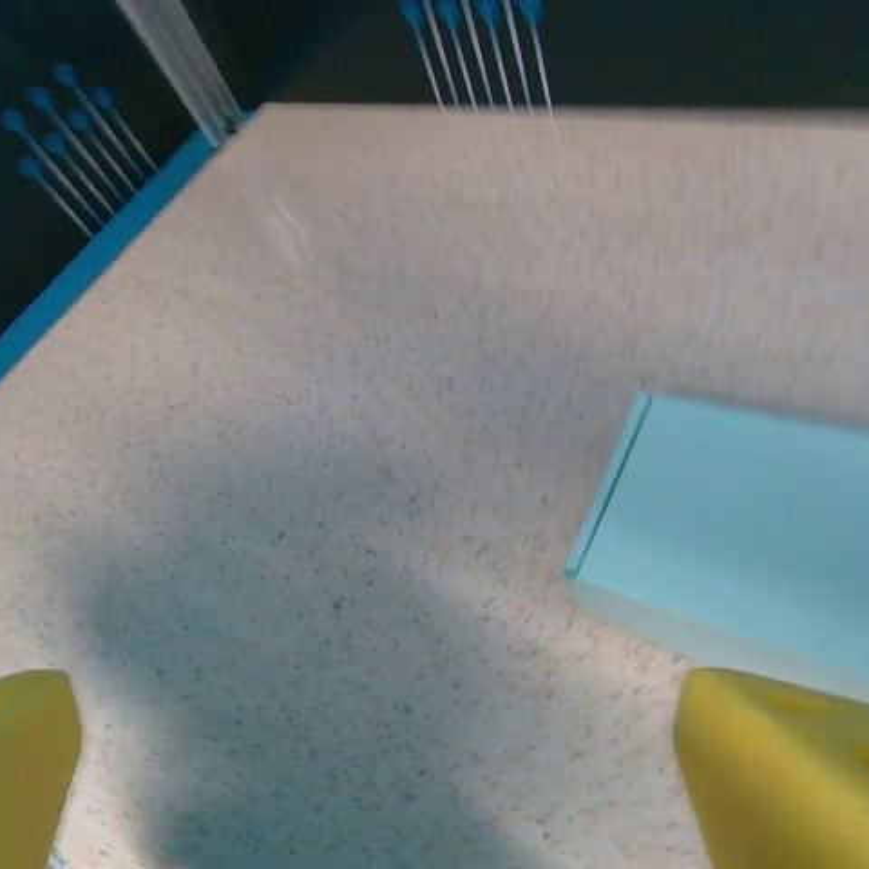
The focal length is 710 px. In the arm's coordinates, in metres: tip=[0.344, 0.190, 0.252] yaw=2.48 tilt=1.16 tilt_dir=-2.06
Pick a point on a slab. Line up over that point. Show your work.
Slab: at (779, 525)
Spot straight below the gripper: below the picture
Offset right in the picture ≈ 0.097 m
Offset up in the picture ≈ 0.118 m
Picture right, in the arm's axes = (cos(yaw), sin(yaw)) = (cos(2.48), sin(2.48)) = (-0.789, 0.614)
Picture up, in the arm's axes = (-sin(yaw), cos(yaw)) = (-0.614, -0.789)
Move = offset right × picture right + offset up × picture up = 0.097 × (-0.789, 0.614) + 0.118 × (-0.614, -0.789) = (-0.149, -0.034) m
Target = tip + move = (0.344, 0.190) + (-0.149, -0.034) = (0.195, 0.156) m
Length of the move = √((-0.149)² + (-0.034)²) = 0.153 m
Lined up to begin with (within 0.02 m)? 0.153 ≥ 0.02, so no
